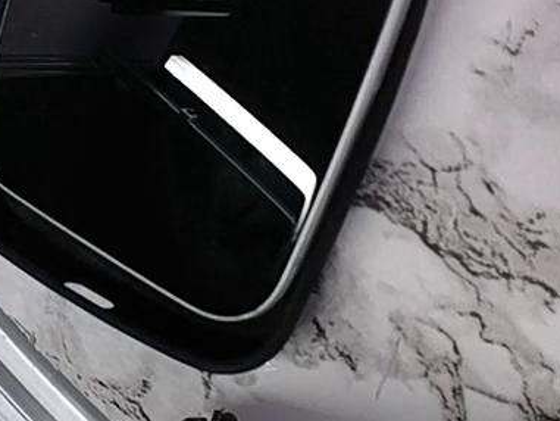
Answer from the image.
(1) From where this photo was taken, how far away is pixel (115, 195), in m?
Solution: 0.082 meters
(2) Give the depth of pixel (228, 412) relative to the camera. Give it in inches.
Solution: 3.6 inches
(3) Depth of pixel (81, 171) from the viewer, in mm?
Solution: 83 millimeters
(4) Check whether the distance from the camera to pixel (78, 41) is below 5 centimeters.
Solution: no
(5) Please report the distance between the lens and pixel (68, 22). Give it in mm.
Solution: 81 millimeters
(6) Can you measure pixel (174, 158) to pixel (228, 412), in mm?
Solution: 49 millimeters
